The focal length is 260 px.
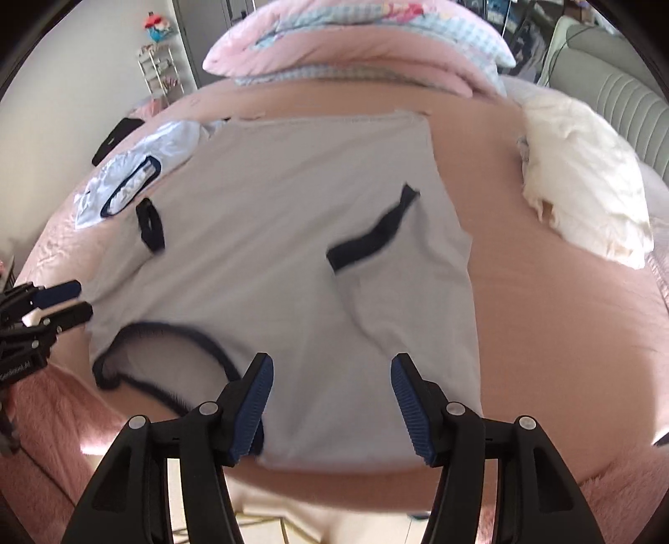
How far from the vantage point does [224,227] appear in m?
0.236

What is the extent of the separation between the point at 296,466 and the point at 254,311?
0.110 m

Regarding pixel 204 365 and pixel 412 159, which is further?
pixel 412 159

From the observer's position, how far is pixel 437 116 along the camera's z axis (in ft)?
1.232

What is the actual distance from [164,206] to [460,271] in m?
0.361

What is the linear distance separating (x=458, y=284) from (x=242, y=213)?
0.704 feet

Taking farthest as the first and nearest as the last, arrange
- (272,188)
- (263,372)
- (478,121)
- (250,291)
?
(478,121) → (272,188) → (250,291) → (263,372)

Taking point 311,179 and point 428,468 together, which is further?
point 311,179

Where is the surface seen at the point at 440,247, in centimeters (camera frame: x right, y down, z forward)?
(8.6, -3.5, 19.6)

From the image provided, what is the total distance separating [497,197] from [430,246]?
0.448 feet

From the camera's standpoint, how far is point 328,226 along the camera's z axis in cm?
22.7

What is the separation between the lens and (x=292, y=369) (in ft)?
0.520

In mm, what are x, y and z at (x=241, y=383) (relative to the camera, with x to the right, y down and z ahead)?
(-35, 34, 88)

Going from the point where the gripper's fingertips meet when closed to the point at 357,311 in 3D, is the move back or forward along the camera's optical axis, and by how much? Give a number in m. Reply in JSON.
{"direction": "forward", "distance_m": 0.041}

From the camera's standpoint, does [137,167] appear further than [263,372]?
Yes

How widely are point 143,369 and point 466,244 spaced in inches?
11.66

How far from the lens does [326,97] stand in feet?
1.540

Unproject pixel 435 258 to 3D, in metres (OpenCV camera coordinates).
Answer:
(0.079, -0.025, 0.190)

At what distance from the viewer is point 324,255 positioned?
0.676 feet

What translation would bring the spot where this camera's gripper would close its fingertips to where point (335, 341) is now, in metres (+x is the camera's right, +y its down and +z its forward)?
(-0.001, -0.004, 0.037)

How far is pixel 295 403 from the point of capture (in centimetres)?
14.7

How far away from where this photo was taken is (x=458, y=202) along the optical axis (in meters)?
0.235

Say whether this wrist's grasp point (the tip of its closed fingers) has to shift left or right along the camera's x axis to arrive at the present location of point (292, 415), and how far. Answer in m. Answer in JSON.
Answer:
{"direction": "left", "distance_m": 0.027}

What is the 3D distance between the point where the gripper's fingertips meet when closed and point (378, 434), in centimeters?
5.3

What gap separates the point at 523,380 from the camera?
0.135m

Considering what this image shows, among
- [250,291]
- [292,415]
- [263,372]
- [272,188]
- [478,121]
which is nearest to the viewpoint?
[263,372]

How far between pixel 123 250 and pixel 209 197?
126 millimetres
